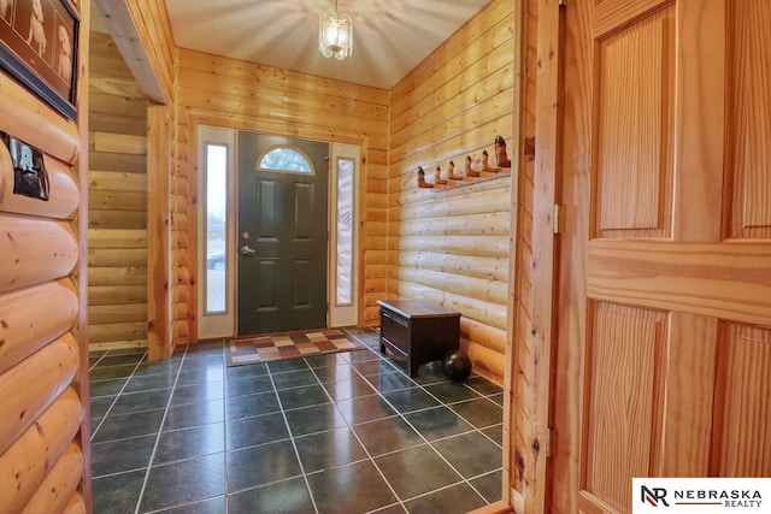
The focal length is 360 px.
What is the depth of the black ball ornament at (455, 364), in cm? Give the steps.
Endpoints: (457, 349), (457, 382)
True size ≈ 23.6 cm
Apparent size = 382 - 349 = 33 px
Depth = focal length * true size / apparent size = 360 * 23.6 / 33 = 257.5 cm
